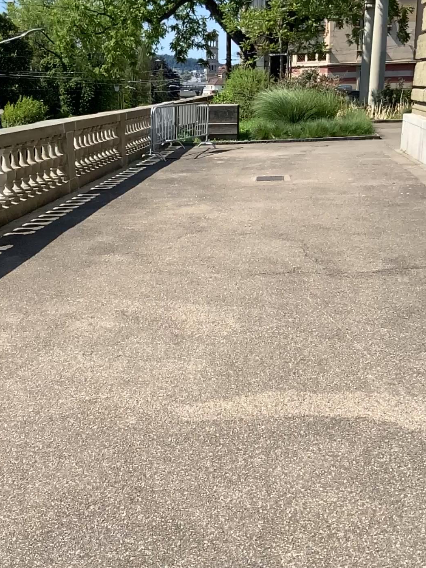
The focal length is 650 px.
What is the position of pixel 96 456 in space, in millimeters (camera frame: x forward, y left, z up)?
(2800, 504, -742)

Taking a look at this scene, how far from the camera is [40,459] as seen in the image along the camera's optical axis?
2.79 meters

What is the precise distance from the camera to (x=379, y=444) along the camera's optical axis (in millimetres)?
2818

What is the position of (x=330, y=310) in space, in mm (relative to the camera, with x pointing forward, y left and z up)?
(4380, -784, -178)

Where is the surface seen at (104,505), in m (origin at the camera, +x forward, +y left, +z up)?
(2.48, 0.41, -0.84)

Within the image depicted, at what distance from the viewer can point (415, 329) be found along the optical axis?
4027 mm

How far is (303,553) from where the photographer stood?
220 cm

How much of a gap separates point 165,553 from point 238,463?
1.94 feet

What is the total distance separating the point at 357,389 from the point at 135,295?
212cm

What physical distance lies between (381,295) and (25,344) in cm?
244

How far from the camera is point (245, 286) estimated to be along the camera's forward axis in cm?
493

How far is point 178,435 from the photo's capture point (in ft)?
9.74

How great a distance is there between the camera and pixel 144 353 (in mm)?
3896

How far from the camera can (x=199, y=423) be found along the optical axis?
3.08 m

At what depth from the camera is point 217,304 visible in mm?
4613

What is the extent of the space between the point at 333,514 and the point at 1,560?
117 centimetres
